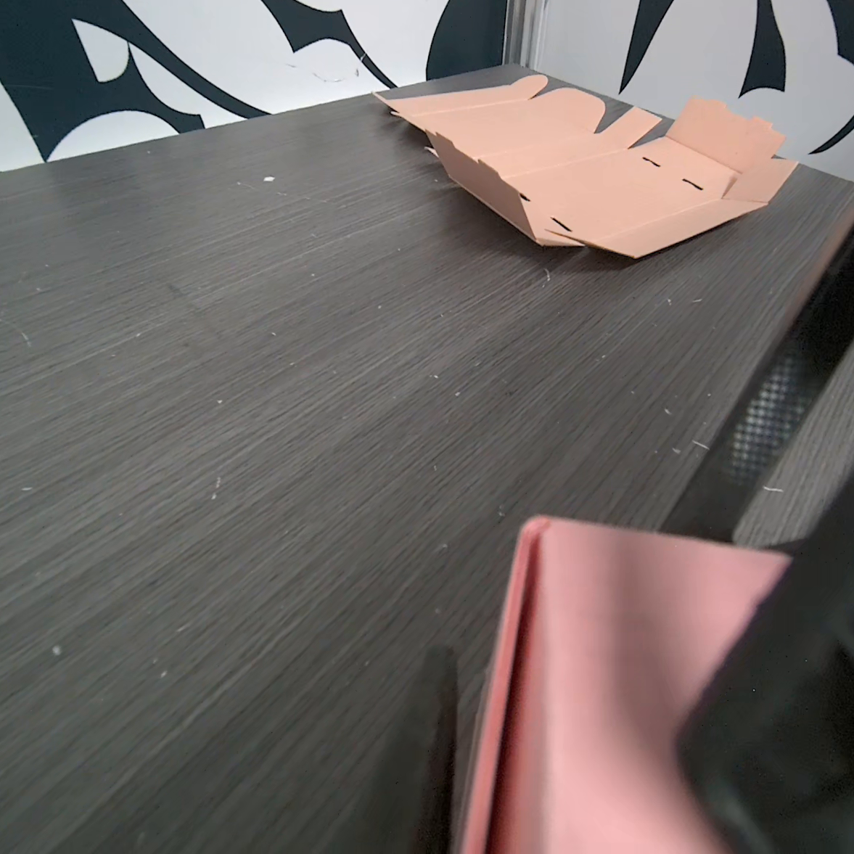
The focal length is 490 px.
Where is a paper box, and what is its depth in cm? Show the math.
Pixel: (585, 190)
Opposite edges: (432, 144), (775, 194)
Size in the image = sqrt((775 - 432)^2 + (194 - 144)^2) = 347 px
Real size: about 25.2 cm
Distance from the camera = focal length * real size / size in the image = 490 * 25.2 / 347 = 35.6 cm
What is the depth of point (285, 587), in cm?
15.6
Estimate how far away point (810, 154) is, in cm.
50.0
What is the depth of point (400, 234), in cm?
30.7
